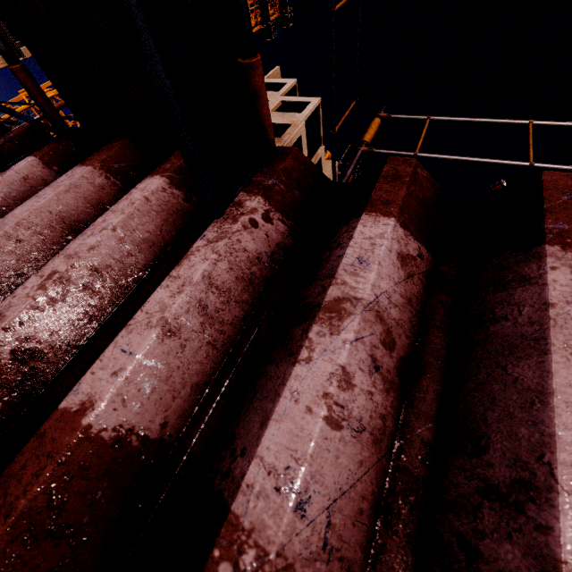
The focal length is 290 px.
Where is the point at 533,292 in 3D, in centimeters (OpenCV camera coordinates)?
(62, 2, 72)

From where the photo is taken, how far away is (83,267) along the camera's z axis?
1036 mm

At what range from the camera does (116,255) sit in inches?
43.4

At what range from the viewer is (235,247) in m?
0.99

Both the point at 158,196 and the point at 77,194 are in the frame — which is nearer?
the point at 158,196

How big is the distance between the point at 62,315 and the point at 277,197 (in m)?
0.87

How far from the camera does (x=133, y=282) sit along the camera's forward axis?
111 cm

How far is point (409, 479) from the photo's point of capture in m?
0.63

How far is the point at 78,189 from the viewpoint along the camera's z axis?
4.60 feet

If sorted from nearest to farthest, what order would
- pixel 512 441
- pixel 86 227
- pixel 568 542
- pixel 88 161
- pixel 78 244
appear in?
pixel 568 542 → pixel 512 441 → pixel 78 244 → pixel 86 227 → pixel 88 161

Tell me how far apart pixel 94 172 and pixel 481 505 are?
1.91 metres

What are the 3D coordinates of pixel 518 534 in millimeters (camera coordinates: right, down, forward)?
(391, 418, 481)

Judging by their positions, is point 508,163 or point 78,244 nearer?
point 78,244

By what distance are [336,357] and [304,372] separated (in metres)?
0.08

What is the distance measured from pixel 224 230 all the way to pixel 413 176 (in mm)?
717

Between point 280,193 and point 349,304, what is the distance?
61cm

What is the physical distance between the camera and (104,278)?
1060 millimetres

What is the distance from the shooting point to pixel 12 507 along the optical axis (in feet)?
1.91

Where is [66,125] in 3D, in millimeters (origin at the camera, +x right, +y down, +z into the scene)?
(-1358, -993, 1771)

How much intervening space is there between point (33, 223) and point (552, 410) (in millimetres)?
1865

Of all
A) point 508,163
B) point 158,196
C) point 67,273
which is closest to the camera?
point 67,273

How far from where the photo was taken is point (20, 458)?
64 centimetres

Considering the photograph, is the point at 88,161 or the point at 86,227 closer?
the point at 86,227
